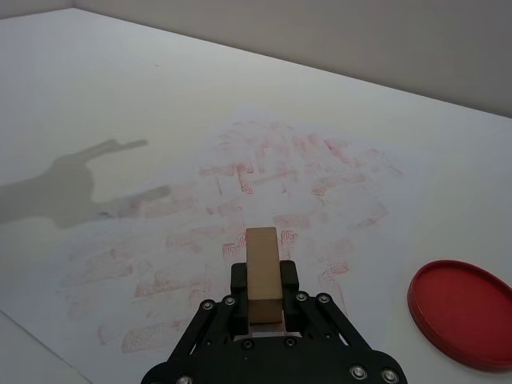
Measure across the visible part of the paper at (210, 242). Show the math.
Real size ≈ 26.8 cm
Edge pixels: (33, 267), (413, 214)
Size in pixels = √((413 − 33)² + (267 − 214)²) = 384 px
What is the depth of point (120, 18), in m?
0.678
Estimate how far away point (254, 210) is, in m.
0.240
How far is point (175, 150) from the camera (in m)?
0.298
